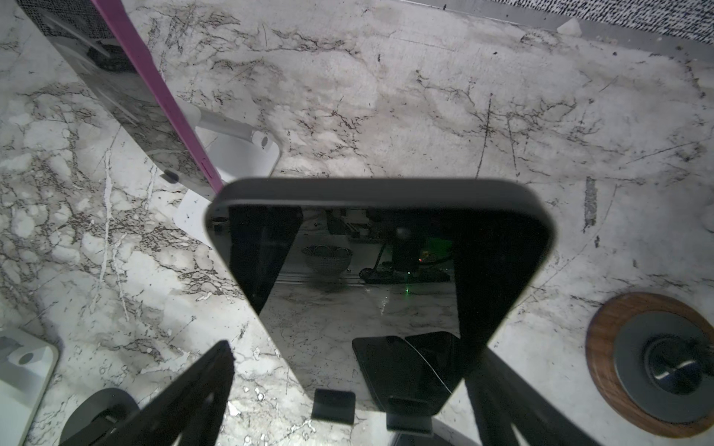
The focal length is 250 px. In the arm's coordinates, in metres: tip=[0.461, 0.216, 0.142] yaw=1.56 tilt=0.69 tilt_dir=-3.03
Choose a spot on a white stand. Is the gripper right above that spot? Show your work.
White stand: at (244, 151)
Spot straight below the gripper: (344, 356)
Offset right in the picture: about -0.107 m
Offset up in the picture: about 0.136 m
Picture right, in the arm's axes = (cos(yaw), sin(yaw)) = (cos(1.56), sin(1.56)) = (0.011, 1.000)
Picture up, in the arm's axes = (-sin(yaw), cos(yaw)) = (-1.000, 0.011)
Move = offset right * picture right + offset up * picture up = -0.107 * (0.011, 1.000) + 0.136 * (-1.000, 0.011) = (-0.137, -0.106) m
New position = tip + move = (0.461, 0.216) + (-0.137, -0.106) = (0.324, 0.110) m
Distance to move = sqrt((-0.137)^2 + (-0.106)^2) = 0.173 m
Lined up (within 0.02 m)? 0.173 >= 0.02, so no
